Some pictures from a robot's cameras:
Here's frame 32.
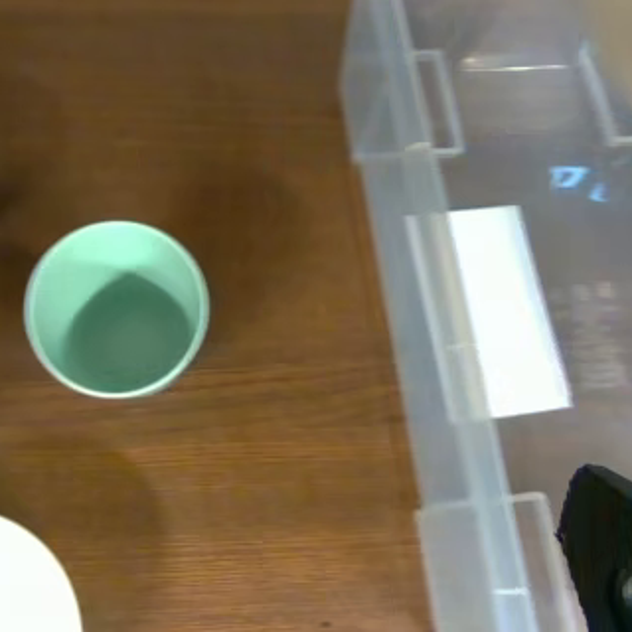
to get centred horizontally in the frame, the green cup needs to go right.
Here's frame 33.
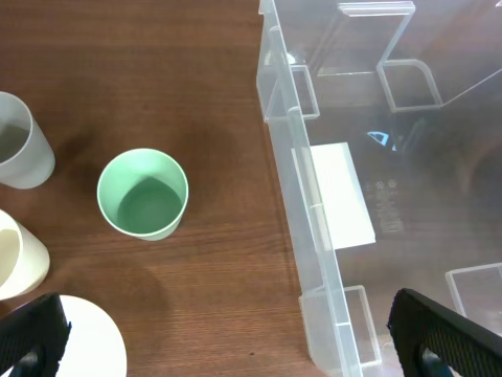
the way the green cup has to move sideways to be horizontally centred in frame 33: right.
